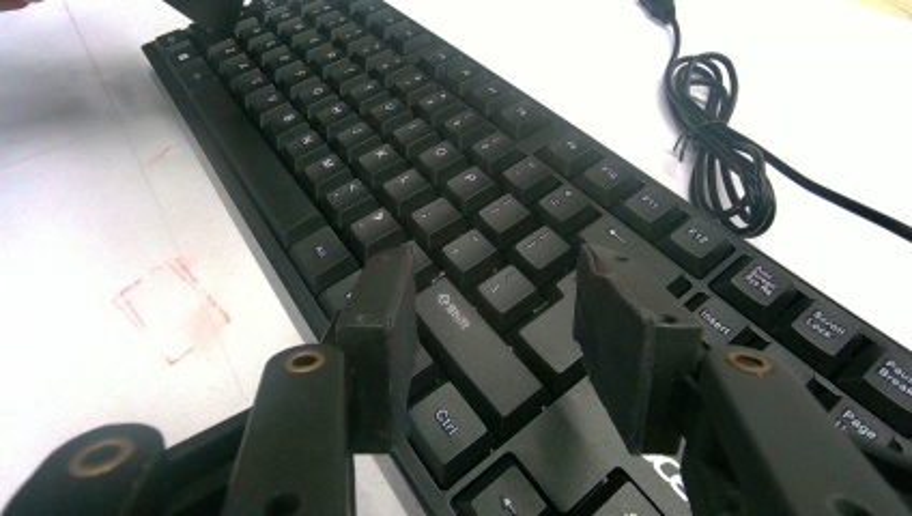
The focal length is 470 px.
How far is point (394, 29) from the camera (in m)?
0.242
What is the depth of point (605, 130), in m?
0.219
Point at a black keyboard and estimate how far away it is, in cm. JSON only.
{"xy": [381, 147], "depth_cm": 18.5}
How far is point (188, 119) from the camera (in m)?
0.216
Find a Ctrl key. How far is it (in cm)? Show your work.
Pixel: (448, 433)
Opposite edges: (422, 400), (470, 466)
Size in pixels = sqrt((470 - 422)^2 + (466 - 400)^2) = 82 px
Actual size: about 2.0 cm
Distance = focal length * actual size / size in pixels = 470 * 2.0 / 82 = 11.5 cm
